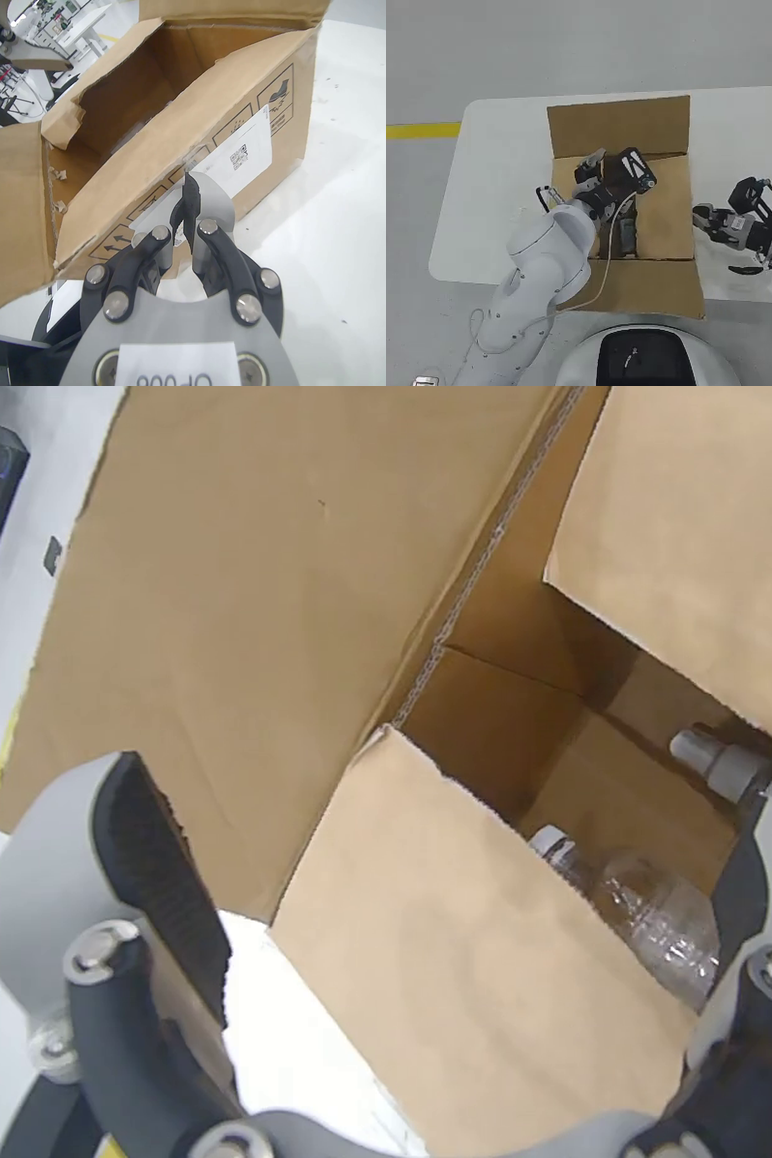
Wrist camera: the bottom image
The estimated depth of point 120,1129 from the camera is 7cm.
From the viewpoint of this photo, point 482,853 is 20cm away.
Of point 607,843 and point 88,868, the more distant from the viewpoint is point 607,843.
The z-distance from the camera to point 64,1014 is 8cm.
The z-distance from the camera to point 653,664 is 32cm.
